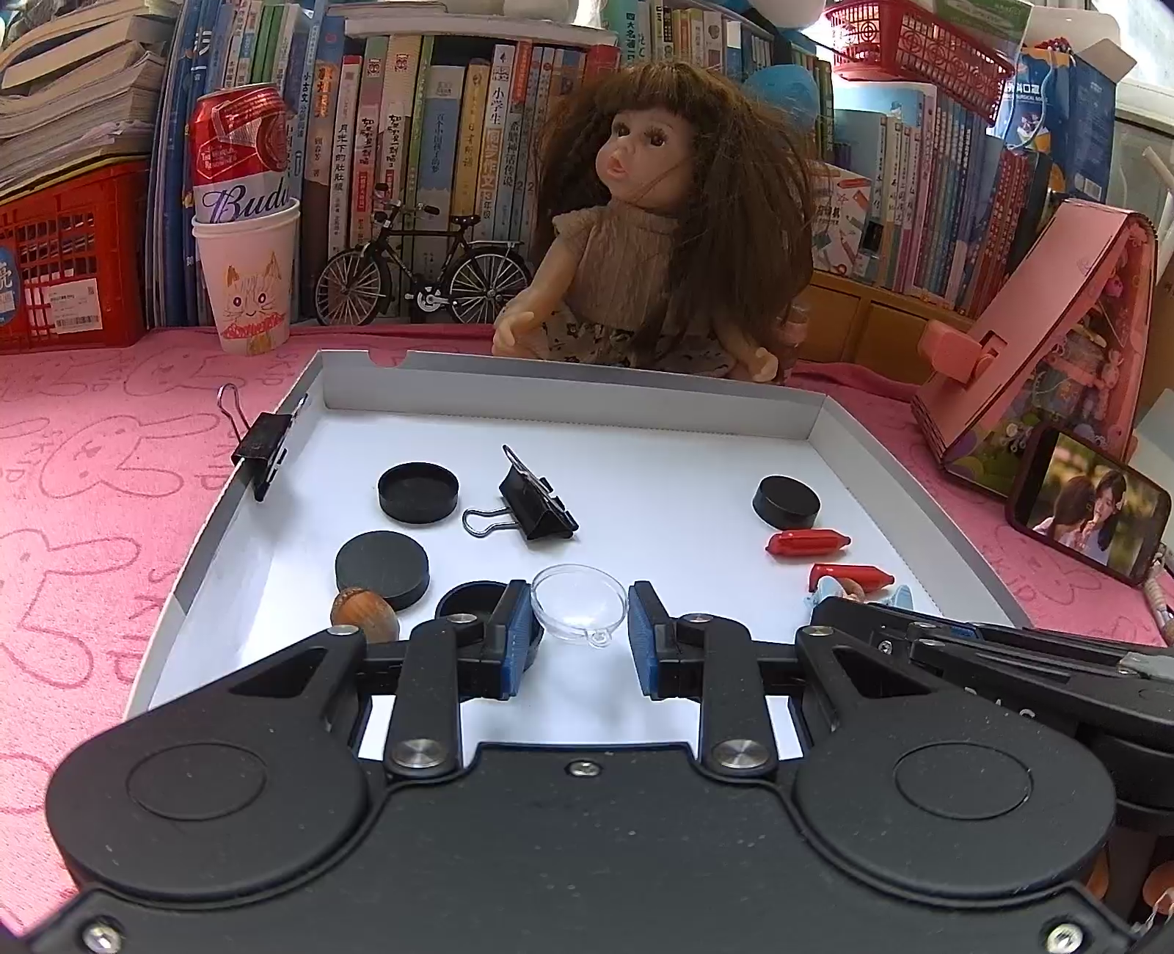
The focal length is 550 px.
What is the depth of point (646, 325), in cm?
33.8
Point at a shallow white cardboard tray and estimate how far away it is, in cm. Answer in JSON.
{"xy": [658, 465], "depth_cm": 27.8}
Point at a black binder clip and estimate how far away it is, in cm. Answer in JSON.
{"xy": [540, 514], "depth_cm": 21.3}
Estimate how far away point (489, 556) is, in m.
0.203
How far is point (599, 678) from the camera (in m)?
0.164
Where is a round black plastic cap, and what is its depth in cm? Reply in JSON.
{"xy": [417, 492], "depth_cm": 21.7}
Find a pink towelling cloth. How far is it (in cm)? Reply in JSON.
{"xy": [116, 445], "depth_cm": 21.0}
